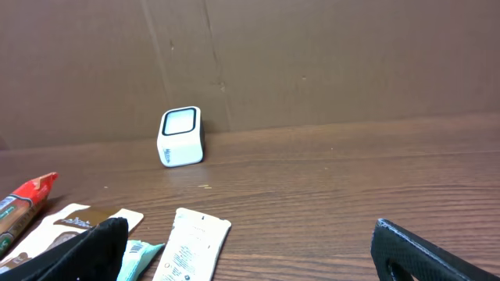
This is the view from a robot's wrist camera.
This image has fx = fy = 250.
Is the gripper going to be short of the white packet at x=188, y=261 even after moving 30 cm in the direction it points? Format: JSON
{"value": false}
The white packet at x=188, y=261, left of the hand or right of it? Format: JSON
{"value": "left"}
